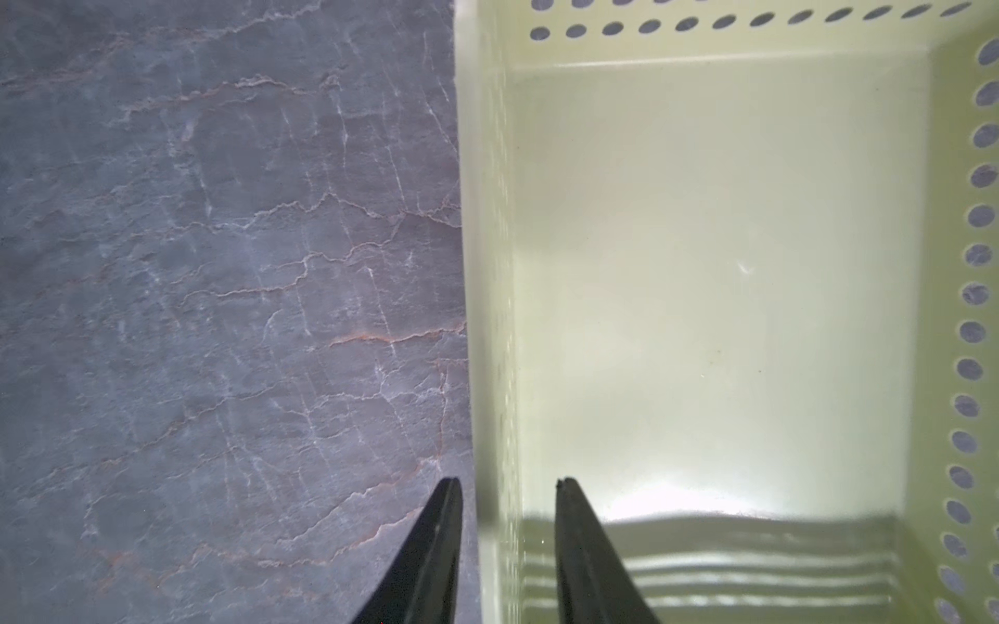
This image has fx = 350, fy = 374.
Q1. Suppose you drive the end effector forward by 7.7 cm. Would you still come up short of the pale green perforated basket at (730, 198)? Write 1 for yes and 0 for no.
A1. 1

Q2. how much sideways and how much vertical for the gripper to target the pale green perforated basket at (730, 198)
(in centimetres)
A2. Correction is 10.6 cm right and 5.5 cm up.

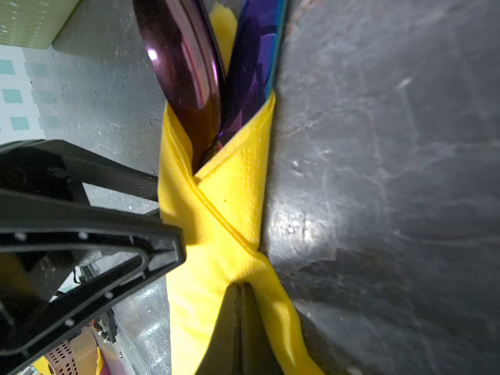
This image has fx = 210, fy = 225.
Q3. Suppose you drive the end effector forward by 10 cm. Would you still come up short of the pale green perforated basket at (30, 20)? Write 1 for yes and 0 for no.
A3. 1

Q4. how much sideways and how much vertical for the gripper to target the pale green perforated basket at (30, 20)
(in centimetres)
A4. Correction is 17.5 cm left and 12.1 cm up.

